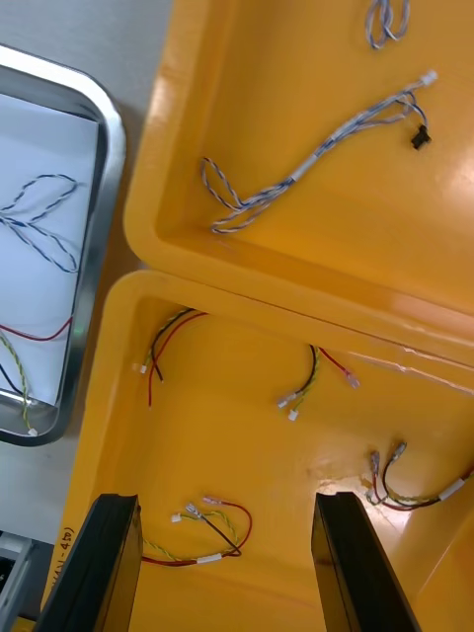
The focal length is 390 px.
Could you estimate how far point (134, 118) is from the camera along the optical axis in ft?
0.814

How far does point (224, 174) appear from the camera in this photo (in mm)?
253

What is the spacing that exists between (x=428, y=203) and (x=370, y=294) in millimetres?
74

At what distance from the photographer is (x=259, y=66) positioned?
9.16 inches

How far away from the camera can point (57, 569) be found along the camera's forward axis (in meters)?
0.283

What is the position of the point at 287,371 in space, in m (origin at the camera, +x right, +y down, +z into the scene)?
(0.045, 0.043, 0.296)

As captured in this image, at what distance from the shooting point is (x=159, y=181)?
7.69 inches

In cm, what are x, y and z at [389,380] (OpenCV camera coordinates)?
(12.2, 4.9, 29.5)

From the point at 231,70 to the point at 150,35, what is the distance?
0.175 feet

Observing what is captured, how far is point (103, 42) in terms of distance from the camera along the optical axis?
0.235 m

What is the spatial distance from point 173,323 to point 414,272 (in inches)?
6.84

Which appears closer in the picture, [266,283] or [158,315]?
[266,283]

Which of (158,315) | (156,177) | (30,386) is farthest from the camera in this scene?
(30,386)

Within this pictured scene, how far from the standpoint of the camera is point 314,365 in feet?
0.958

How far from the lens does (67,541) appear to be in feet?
0.900

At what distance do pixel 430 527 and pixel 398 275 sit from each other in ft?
0.767

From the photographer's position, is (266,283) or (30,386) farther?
(30,386)

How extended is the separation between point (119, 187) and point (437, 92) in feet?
0.657

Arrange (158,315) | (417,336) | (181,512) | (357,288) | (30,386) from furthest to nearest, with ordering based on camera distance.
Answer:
(181,512), (30,386), (158,315), (357,288), (417,336)

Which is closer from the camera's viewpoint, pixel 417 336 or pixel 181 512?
pixel 417 336

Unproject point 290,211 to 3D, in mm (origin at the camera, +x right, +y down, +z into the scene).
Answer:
(41, -69, 259)

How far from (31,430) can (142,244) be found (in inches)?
7.14

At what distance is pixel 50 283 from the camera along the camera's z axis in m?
0.280
